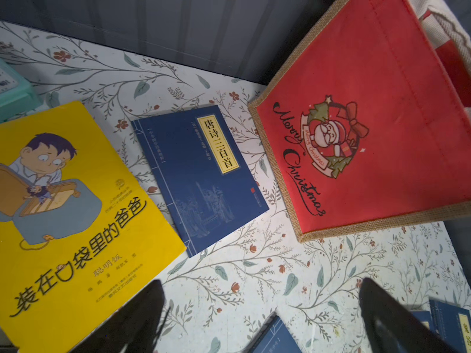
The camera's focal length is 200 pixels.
* **gripper centering move for the yellow label near 214,134 (centimeters):** left by 7; up by 0
* **the blue book near 210,190 lateral side vs the fingertips:** left
* **the yellow book near 76,238 distance (gripper tips) (centimeters):** 21
* **the yellow label near 214,134 depth along approach from the jaw tips (centimeters):** 25
* **the blue book near 210,190 forward separation from the gripper tips along the gripper's pointing direction (centimeters):** 18
